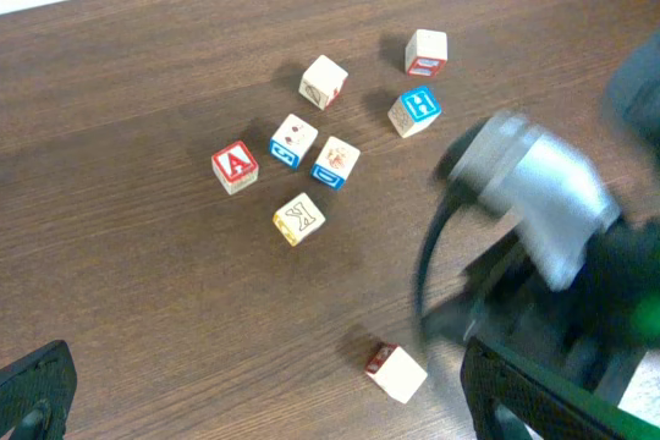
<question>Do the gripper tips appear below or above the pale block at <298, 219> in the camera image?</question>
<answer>Below</answer>
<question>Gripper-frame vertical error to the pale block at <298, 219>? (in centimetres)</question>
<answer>Down: 7.2 centimetres</answer>
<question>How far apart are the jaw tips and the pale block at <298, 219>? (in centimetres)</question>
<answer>23.8 centimetres</answer>
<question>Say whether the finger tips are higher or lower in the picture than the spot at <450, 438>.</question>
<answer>Higher</answer>
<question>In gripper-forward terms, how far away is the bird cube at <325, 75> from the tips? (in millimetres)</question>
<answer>321 millimetres</answer>
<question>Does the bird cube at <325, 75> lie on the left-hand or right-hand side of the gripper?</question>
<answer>Right</answer>
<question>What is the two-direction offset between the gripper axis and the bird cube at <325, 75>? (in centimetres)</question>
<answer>Right: 5.1 centimetres and up: 3.2 centimetres</answer>
